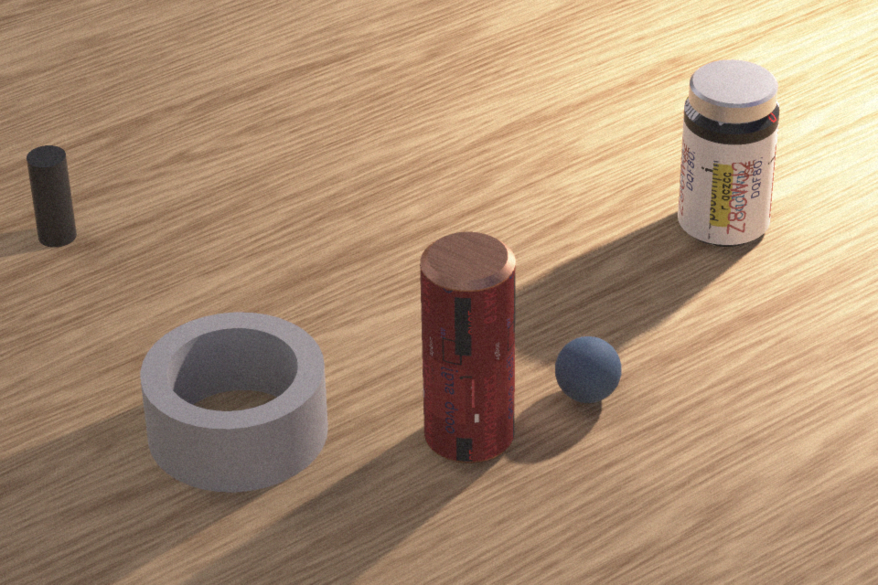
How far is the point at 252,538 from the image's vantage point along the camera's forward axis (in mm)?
1306

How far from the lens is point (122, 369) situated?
1.426 meters

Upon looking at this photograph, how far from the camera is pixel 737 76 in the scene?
147.3 centimetres

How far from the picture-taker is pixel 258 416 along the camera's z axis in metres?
1.316

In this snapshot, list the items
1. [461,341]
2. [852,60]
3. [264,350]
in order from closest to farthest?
1. [461,341]
2. [264,350]
3. [852,60]

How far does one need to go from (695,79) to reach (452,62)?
0.914ft

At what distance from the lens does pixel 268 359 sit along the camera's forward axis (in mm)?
1389

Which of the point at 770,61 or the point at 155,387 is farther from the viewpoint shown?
the point at 770,61

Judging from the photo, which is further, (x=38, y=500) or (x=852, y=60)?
(x=852, y=60)

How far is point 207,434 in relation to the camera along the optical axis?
1.312 m

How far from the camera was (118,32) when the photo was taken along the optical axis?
1.742m

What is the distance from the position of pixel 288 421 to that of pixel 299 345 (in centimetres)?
6.2

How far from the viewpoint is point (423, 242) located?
152.6 centimetres

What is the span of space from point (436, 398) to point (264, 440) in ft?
0.330

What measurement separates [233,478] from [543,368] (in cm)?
21.1

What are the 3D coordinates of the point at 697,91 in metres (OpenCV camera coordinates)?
(0.162, -0.126, 1.460)

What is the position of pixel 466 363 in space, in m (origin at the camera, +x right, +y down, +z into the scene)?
(0.016, 0.040, 1.302)

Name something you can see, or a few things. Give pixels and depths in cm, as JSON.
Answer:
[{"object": "ball", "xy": [588, 369], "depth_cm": 136.9}, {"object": "can", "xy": [468, 346], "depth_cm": 129.5}]
